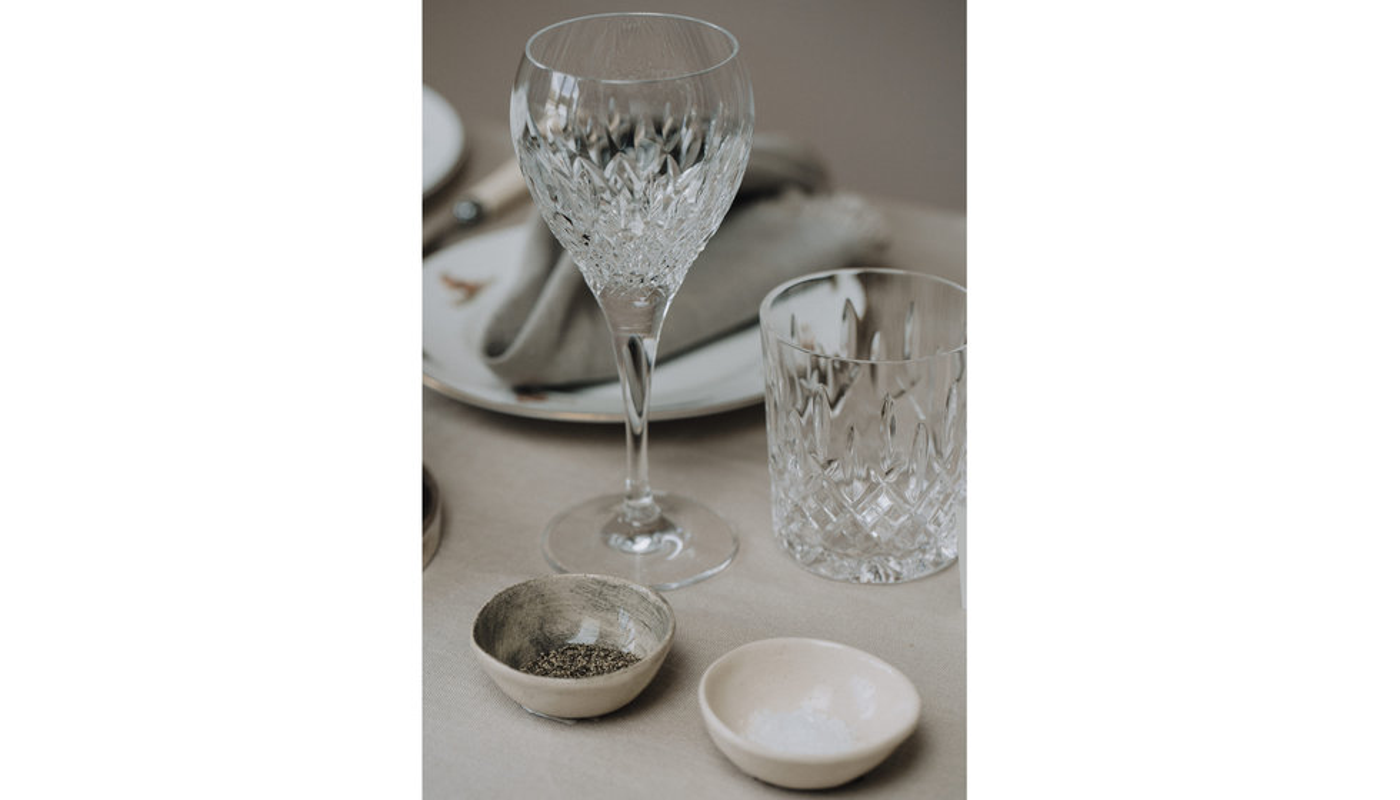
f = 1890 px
From the viewpoint of this shot, is the crystal wine glass under 400 millimetres away? Answer yes or no.
No
Estimate the camera's range to the wine glass foot. Answer in a sentence.
I'd estimate 729 millimetres.
Which one's nearer, the ceramic plate near 475,383 or the small ceramic bowl near 806,710? Answer in a sentence.
The closer one is the small ceramic bowl.
Is the grey folded napkin near 712,286 at less than 400 millimetres from the camera? Answer yes or no.
No
Measure the straight-line distance from the small ceramic bowl near 806,710 to the crystal wine glass near 635,237. Tell me briefly.
~176 millimetres
What's the camera depth reading for the crystal tumbler? Answer in a sentence.
It's roughly 676 millimetres from the lens.
Less than 500 millimetres from the camera: is that where the spot at 677,95 is? Answer yes or no.
No
